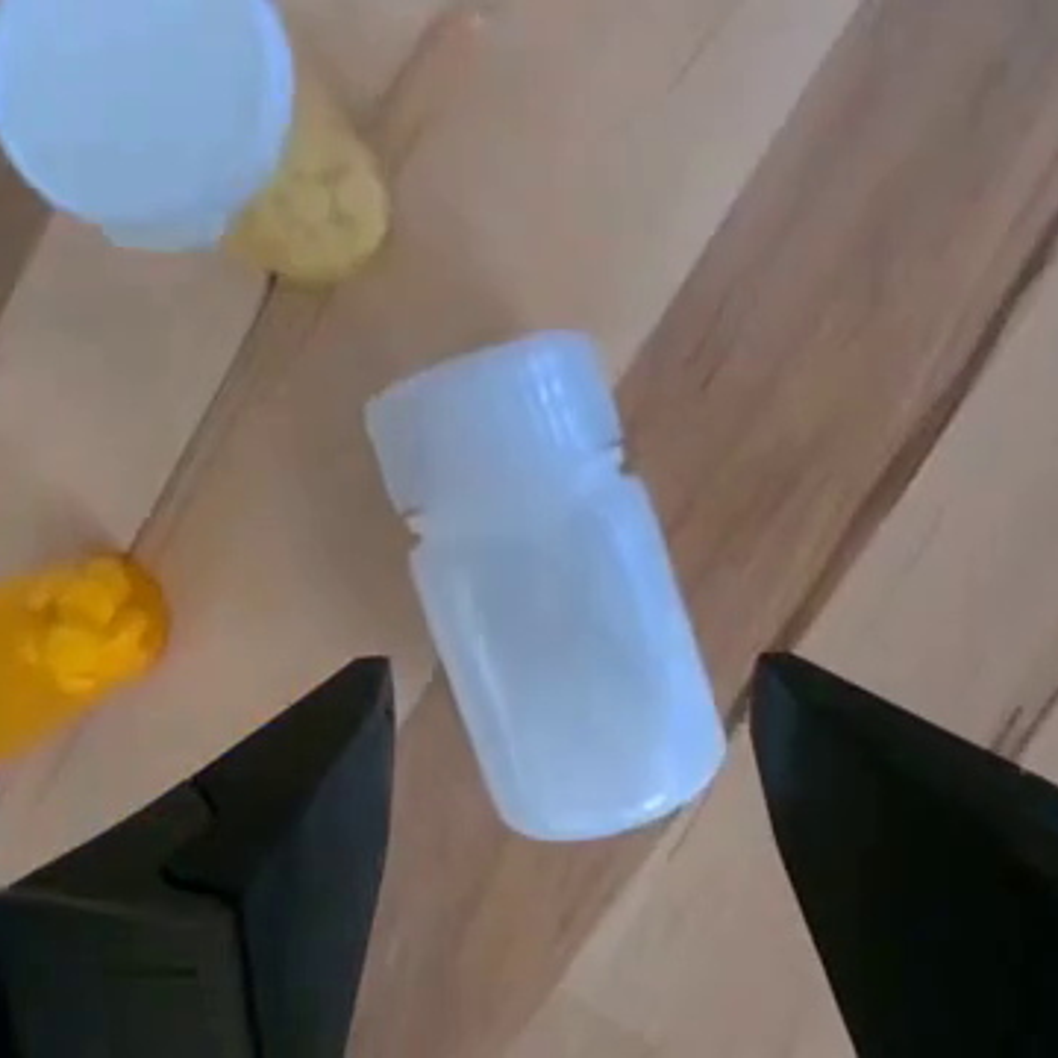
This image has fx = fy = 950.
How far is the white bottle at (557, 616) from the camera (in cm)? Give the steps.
Physical size: about 5.6 cm
Edge pixels: (469, 352), (628, 829)
Size in the image = sqrt((628 - 469)^2 + (829 - 352)^2) = 503 px
Depth = focal length * physical size / size in the image = 950 * 5.6 / 503 = 10.6 cm
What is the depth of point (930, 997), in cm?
7.1
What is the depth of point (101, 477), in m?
0.151
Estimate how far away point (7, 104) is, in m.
0.082
